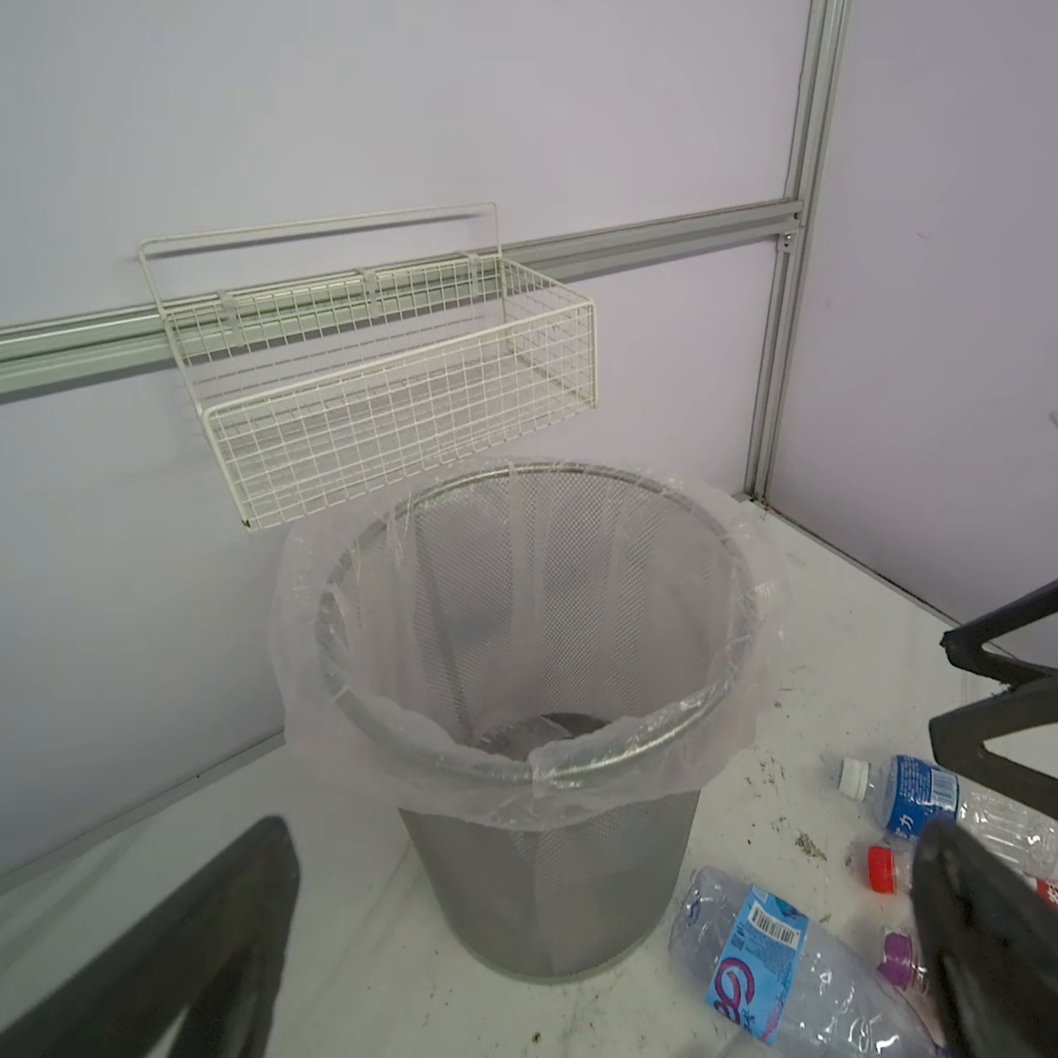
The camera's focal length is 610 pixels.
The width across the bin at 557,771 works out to 25.2 centimeters.
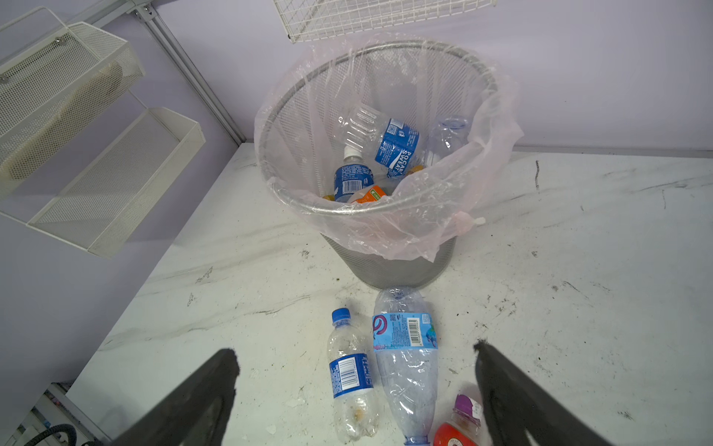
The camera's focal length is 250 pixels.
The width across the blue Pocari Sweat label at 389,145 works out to 4.8 centimeters.
